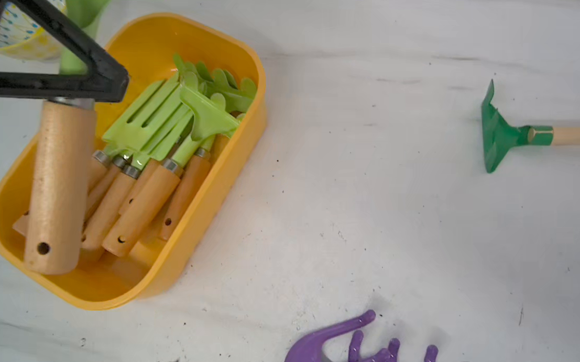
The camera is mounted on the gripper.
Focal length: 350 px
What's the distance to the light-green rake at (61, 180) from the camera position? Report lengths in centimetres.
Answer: 21.2 cm.
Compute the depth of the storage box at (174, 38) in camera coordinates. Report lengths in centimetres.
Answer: 37.3 cm.
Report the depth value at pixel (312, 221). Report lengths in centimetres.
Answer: 33.7 cm.
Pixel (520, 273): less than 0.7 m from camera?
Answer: Yes.
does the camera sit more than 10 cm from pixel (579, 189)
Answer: Yes.
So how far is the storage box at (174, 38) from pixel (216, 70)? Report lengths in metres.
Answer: 0.052 m.
